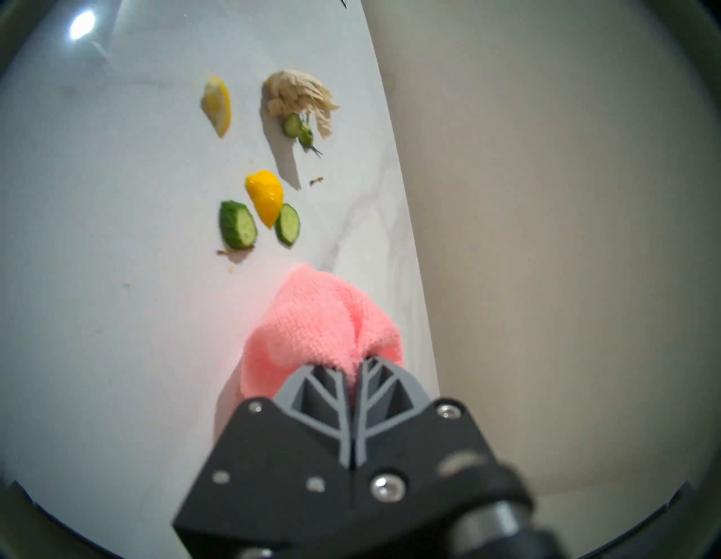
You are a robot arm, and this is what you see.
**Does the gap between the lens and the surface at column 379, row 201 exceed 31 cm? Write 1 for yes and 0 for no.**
1

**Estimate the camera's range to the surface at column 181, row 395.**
11.0 cm

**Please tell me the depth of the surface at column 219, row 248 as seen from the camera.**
14.5 cm

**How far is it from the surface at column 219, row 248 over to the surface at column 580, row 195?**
98.8 cm

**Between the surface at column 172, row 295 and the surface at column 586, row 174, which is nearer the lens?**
the surface at column 172, row 295

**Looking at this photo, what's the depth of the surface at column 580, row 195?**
73.8 cm

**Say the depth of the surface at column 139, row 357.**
9.6 cm

